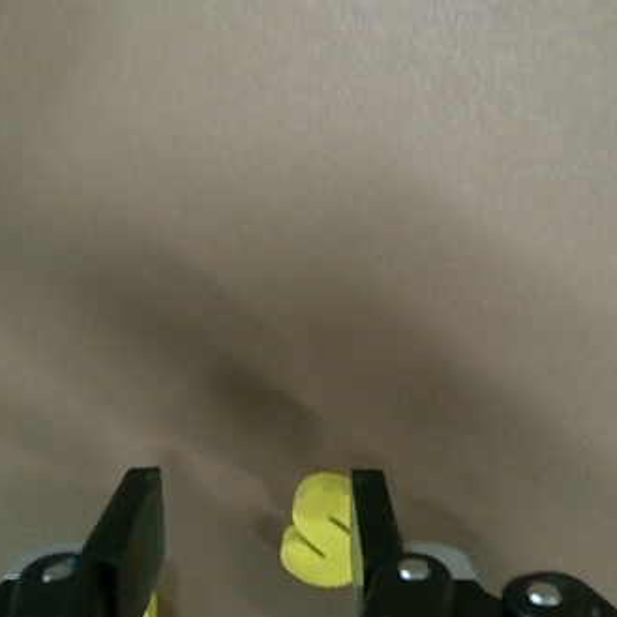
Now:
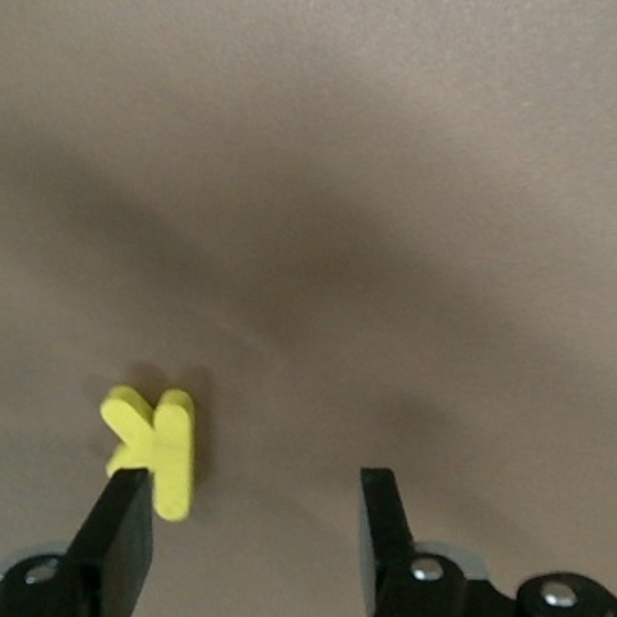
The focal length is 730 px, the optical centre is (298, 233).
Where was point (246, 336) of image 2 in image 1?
[211, 530]
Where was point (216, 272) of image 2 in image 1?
[182, 464]
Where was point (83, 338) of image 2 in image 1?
[50, 525]
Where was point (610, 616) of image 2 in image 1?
on the gripper
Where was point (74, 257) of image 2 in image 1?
[44, 445]
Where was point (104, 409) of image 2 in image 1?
hidden
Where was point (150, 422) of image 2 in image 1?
hidden
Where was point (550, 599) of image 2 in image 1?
on the gripper
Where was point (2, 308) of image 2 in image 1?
out of view
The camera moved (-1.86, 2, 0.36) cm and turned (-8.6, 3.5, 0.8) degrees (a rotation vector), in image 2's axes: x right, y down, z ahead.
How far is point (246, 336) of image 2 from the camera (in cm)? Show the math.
Match in image 1: (211, 530)
Lens distortion: small
With the camera's turn undone = (211, 530) rotated by (8.6, -3.5, -0.8) degrees = (174, 412)
Parallax in y = 412 - 336 = 76 px
Pixels from centre = 412 - 233 = 179 px
Depth = (focal length * move down - pixels from centre * move ahead) / parallax = (730 * 2 - 179 * 0.36) / 76 = (1460 - 64.44) / 76 = 1395.56 / 76 = 18.4 cm
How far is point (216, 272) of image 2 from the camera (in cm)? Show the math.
Match in image 1: (182, 464)
Lens distortion: small
With the camera's turn undone = (182, 464) rotated by (8.6, -3.5, -0.8) degrees = (143, 352)
Parallax in y = 352 - 272 = 80 px
Pixels from centre = 352 - 233 = 119 px
Depth = (focal length * move down - pixels from centre * move ahead) / parallax = (730 * 2 - 119 * 0.36) / 80 = (1460 - 42.84) / 80 = 1417.16 / 80 = 17.7 cm
